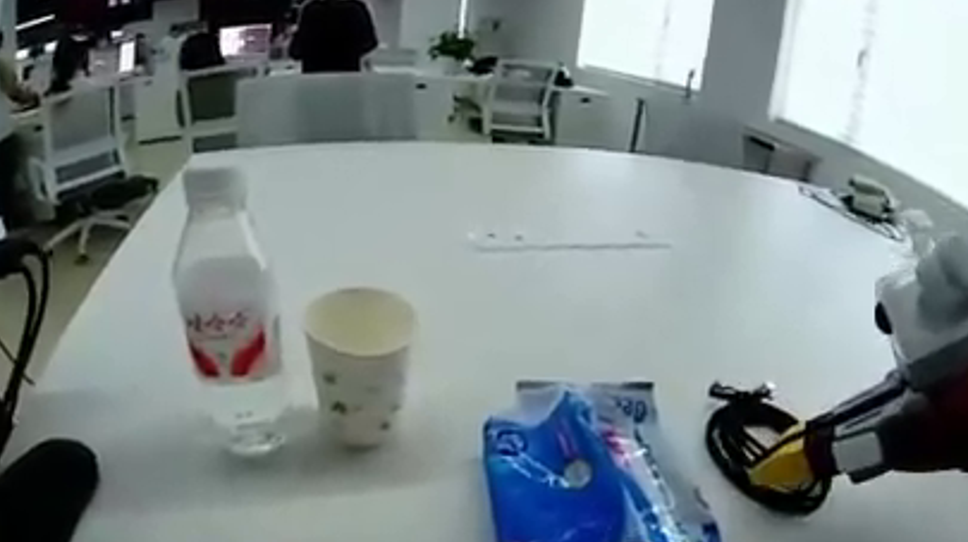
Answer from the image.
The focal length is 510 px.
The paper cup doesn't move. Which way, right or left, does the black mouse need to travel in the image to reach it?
Right

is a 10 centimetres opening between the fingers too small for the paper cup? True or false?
False

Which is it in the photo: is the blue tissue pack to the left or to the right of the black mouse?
Right

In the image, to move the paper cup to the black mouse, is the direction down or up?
Down

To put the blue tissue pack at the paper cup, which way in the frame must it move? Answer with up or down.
Up

